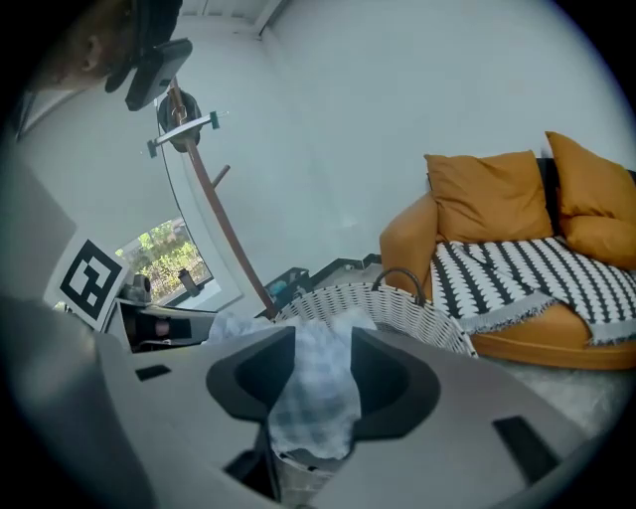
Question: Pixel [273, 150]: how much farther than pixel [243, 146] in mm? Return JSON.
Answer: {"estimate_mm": 125}

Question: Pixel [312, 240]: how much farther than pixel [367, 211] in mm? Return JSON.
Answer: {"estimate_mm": 158}

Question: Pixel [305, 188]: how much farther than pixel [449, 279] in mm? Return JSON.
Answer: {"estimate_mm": 796}

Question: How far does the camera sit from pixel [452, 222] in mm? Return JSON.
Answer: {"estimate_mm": 408}

